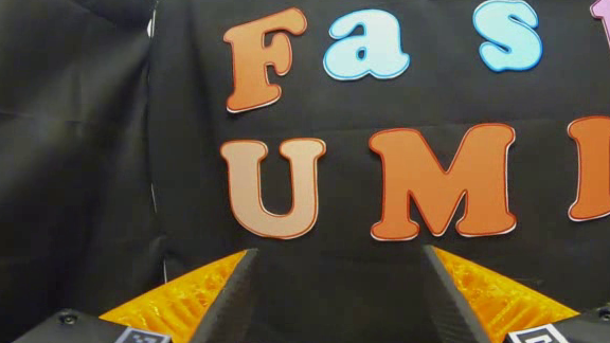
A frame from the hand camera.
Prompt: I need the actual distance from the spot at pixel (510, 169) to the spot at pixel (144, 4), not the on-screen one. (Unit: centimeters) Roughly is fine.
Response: It's about 142 centimeters.

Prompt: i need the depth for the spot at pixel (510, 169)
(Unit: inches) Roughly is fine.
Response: Maybe 29 inches.

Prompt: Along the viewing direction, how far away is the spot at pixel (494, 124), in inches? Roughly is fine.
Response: It's 29 inches away.

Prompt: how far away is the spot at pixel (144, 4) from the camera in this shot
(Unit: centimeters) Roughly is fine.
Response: I'd say 109 centimeters.

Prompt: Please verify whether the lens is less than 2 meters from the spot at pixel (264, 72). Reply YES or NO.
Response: YES

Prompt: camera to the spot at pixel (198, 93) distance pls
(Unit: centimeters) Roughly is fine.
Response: 108 centimeters from the camera.

